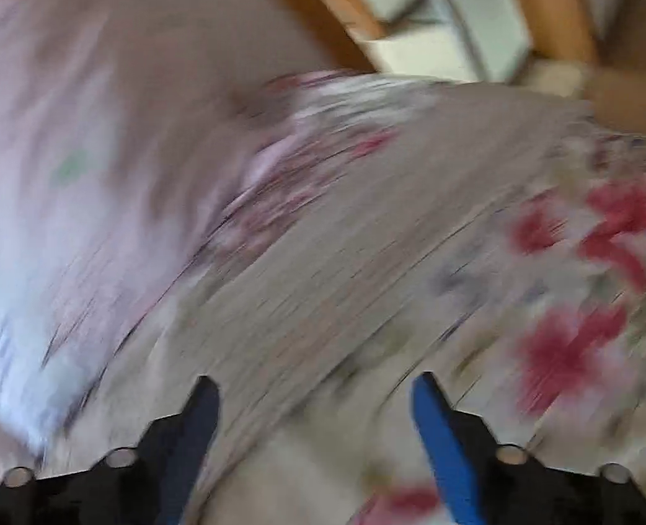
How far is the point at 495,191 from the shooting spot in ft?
0.57

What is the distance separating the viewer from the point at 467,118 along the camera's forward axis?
0.685 feet

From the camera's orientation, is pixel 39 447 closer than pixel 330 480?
No

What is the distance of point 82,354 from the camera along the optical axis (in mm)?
299

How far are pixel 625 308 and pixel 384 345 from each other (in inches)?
4.29

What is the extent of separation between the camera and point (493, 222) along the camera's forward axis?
0.17 meters

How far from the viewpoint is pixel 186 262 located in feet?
1.04

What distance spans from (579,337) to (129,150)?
31.0 centimetres

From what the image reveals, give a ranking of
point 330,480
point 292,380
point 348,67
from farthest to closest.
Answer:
point 348,67, point 292,380, point 330,480

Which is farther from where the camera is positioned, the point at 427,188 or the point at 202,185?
the point at 202,185

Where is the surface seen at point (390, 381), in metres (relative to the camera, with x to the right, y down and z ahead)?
(0.030, 0.052, 0.160)

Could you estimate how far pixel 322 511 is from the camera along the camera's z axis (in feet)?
0.47

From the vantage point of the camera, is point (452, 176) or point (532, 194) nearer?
point (532, 194)

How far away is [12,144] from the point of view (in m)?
0.23

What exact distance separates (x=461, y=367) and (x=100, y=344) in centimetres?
31.3

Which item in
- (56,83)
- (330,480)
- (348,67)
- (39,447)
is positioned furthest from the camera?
(348,67)

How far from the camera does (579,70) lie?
1.02m

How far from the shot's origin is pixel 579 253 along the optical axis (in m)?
0.14

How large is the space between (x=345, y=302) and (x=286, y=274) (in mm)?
54

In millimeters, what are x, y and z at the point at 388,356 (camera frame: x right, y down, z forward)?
(30, 42, 168)

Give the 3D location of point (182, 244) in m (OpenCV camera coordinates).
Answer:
(-0.116, -0.016, 0.302)

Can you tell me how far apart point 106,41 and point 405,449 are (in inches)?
14.47

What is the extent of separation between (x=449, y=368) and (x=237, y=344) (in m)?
0.14
